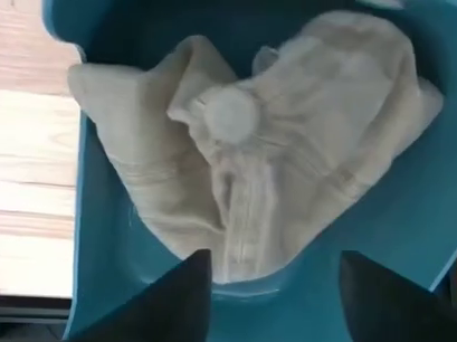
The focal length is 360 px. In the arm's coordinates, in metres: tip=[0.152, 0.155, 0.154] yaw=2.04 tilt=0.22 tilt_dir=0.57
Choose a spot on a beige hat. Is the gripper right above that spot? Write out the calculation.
Beige hat: pixel (248, 145)
Spot straight below the gripper: (270, 172)
Offset right in the picture ≈ -0.009 m
Offset up in the picture ≈ 0.011 m
Picture right, in the arm's axes = (cos(yaw), sin(yaw)) = (cos(2.04), sin(2.04)) = (-0.452, 0.892)
Picture up, in the arm's axes = (-sin(yaw), cos(yaw)) = (-0.892, -0.452)
Move = offset right · picture right + offset up · picture up = -0.009 · (-0.452, 0.892) + 0.011 · (-0.892, -0.452) = (-0.006, -0.013) m
Goal = tip + move = (0.152, 0.155) + (-0.006, -0.013) = (0.146, 0.142) m
Distance to move = √((-0.006)² + (-0.013)²) = 0.014 m
Lined up (within 0.02 m)? 0.014 < 0.02, so yes
